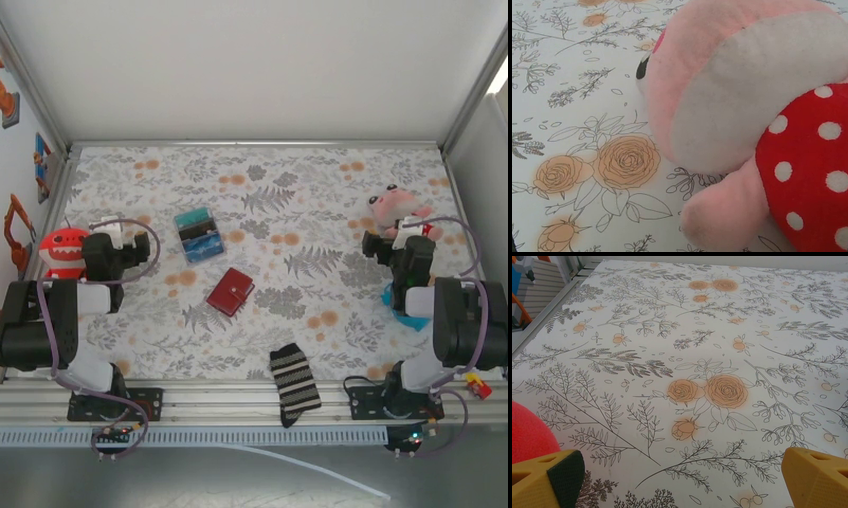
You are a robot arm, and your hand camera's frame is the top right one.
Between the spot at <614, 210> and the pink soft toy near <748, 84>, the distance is 9.9 centimeters.
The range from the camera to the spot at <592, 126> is 22.3 centimeters.
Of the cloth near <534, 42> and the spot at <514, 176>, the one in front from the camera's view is the spot at <514, 176>.
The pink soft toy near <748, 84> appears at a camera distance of 14.3 centimeters.
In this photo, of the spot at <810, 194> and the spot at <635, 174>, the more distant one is the spot at <635, 174>.
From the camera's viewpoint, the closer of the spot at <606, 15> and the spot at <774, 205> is the spot at <774, 205>.
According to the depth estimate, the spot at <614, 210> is 18.3 centimeters from the camera.
